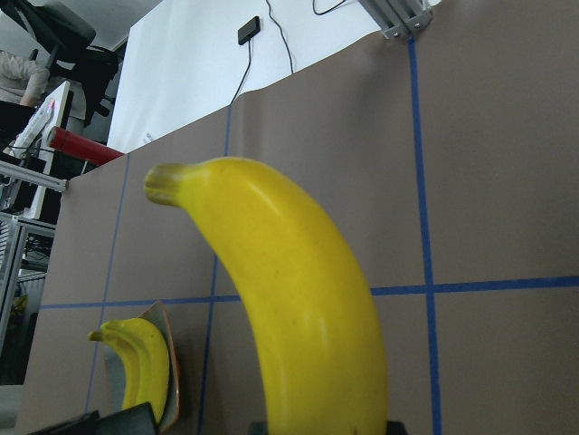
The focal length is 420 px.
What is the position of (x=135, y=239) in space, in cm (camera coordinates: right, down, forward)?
(-37.9, 5.8, 102.4)

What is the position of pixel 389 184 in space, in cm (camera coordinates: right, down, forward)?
(13.7, -4.3, 57.3)

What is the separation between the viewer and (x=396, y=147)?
0.58 meters

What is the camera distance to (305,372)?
122mm

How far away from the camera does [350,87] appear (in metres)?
0.67

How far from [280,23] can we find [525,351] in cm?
90.0

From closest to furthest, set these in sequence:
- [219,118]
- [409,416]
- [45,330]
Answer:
[409,416] < [219,118] < [45,330]

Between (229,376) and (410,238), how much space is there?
1.250ft

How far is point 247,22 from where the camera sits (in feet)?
3.62

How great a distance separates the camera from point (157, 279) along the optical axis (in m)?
0.91

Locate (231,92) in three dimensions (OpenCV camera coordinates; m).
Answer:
(-0.154, -0.323, 1.096)

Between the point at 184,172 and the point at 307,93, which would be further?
the point at 307,93

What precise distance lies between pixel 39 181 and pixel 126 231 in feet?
1.35

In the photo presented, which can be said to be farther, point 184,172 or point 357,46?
point 357,46

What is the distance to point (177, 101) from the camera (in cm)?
128.6

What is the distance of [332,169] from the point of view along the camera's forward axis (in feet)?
2.13

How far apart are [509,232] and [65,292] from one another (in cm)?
120.8

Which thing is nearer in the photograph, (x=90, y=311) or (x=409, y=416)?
(x=409, y=416)

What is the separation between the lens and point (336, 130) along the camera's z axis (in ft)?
2.18

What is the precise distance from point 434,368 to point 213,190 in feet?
1.39

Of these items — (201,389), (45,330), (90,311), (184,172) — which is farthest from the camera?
(45,330)

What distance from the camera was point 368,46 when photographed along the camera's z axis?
661mm

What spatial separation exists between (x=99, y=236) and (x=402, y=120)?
0.92 metres
